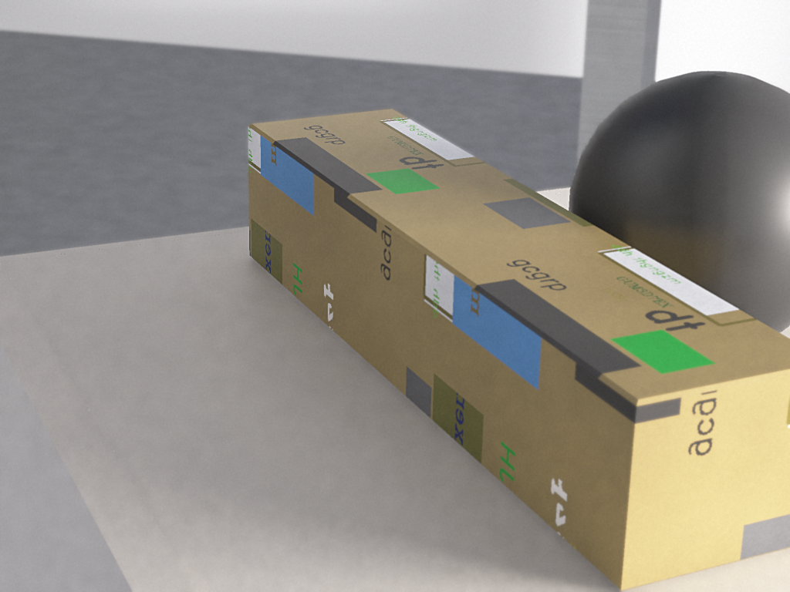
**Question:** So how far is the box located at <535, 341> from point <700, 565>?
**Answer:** 5.1 centimetres.

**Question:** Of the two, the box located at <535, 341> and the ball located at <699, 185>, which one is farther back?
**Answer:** The ball.

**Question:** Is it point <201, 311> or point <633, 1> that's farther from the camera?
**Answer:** Point <633, 1>.

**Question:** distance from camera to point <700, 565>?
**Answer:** 30.4 centimetres.

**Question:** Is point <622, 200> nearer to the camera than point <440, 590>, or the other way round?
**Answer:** Point <440, 590>.

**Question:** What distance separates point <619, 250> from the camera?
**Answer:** 35.3 centimetres.

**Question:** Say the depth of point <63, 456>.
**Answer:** 34.1 centimetres.

